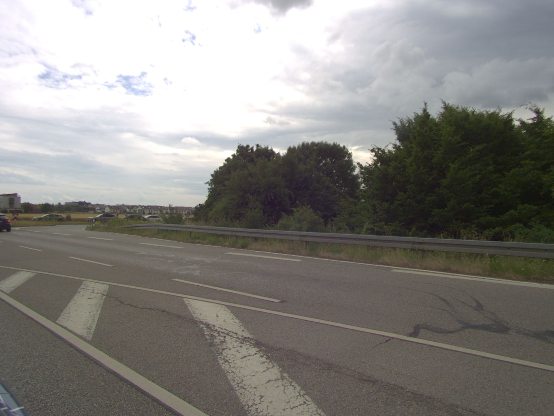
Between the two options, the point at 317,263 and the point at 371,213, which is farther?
the point at 371,213

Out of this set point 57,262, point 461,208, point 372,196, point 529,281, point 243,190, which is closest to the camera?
point 529,281

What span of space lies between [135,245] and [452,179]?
13586 millimetres

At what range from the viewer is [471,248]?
8.56m

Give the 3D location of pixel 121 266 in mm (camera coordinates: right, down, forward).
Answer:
(-4263, 1560, 9277)

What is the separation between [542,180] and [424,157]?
169 inches

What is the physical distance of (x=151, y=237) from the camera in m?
19.6

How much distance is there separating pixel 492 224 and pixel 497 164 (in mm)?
2894

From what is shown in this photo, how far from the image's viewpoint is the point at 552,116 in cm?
1771

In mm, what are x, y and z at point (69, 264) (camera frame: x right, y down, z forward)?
(-5886, 1557, 9544)

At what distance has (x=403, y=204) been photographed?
1525 centimetres

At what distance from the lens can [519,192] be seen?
47.9 ft

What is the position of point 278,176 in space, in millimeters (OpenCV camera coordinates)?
(61, -2015, 22595)

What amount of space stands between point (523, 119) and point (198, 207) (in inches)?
1110

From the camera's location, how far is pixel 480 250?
8436 mm

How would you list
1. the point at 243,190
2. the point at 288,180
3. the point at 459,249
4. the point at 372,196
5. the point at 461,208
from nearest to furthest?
the point at 459,249 → the point at 461,208 → the point at 372,196 → the point at 243,190 → the point at 288,180

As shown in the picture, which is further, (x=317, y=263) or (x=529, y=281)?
(x=317, y=263)

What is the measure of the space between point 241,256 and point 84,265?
457 centimetres

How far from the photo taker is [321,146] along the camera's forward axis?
36.5m

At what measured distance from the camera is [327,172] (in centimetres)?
3336

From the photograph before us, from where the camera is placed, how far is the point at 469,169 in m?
13.7

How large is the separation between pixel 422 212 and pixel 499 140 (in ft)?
13.6

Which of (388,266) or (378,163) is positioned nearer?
(388,266)
